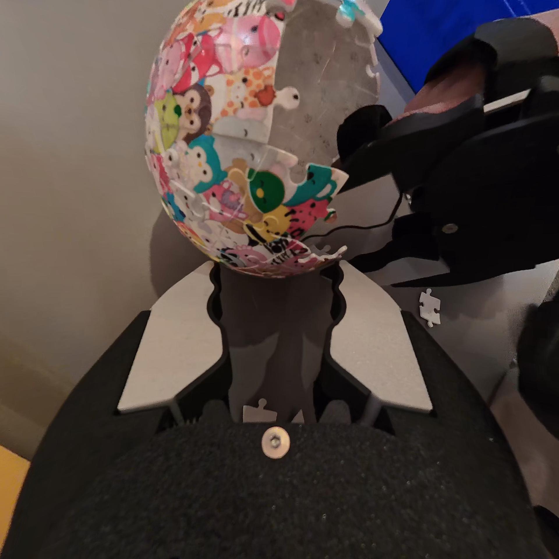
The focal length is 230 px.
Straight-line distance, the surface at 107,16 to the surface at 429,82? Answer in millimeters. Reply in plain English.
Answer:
The distance from the surface at 107,16 to the surface at 429,82 is 245 mm.
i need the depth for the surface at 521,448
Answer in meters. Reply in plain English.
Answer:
In camera coordinates, the surface at 521,448 has a depth of 0.207 m.
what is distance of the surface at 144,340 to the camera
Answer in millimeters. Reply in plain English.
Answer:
From the lens, the surface at 144,340 is about 77 mm away.
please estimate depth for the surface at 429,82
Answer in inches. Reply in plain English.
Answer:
The distance from the camera to the surface at 429,82 is 5.0 in.
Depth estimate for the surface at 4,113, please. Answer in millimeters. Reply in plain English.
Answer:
From where the picture was taken, the surface at 4,113 is about 146 mm away.
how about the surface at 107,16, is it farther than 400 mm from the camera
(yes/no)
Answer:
No
